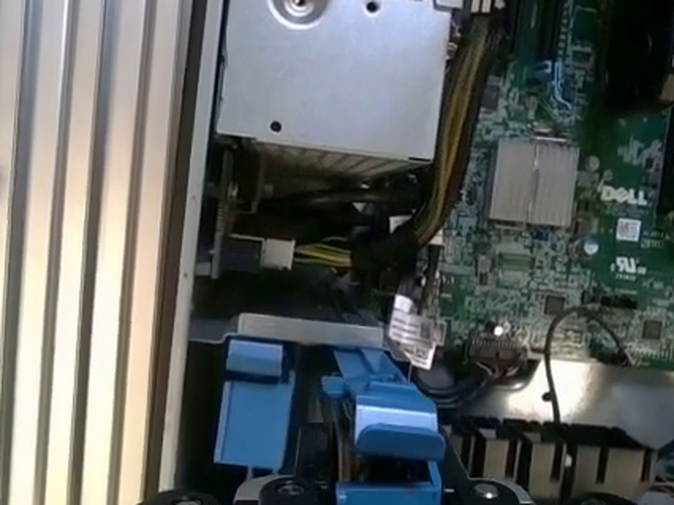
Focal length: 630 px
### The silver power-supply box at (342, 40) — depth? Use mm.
About 174 millimeters.

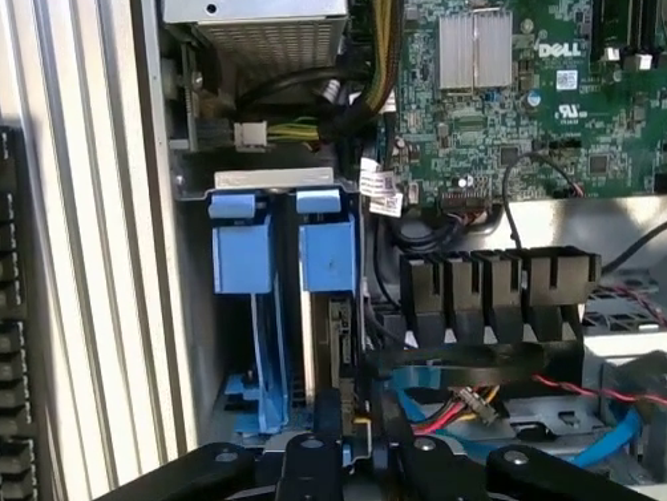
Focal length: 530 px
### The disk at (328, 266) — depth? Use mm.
About 203 millimeters.

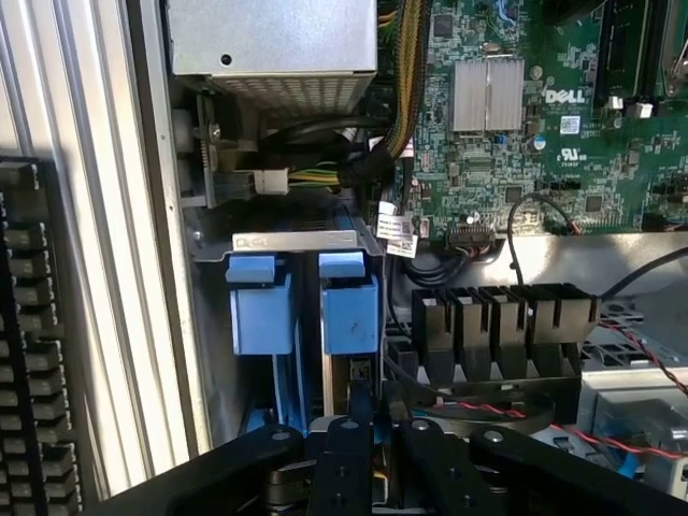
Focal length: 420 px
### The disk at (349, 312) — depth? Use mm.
About 160 millimeters.

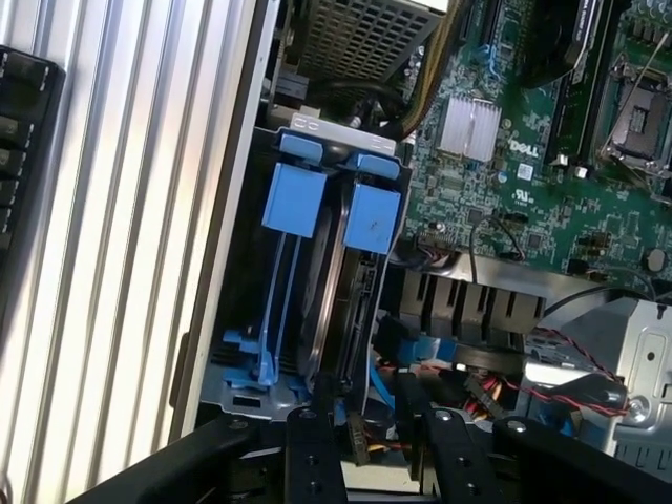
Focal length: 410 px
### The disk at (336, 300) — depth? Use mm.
About 179 millimeters.

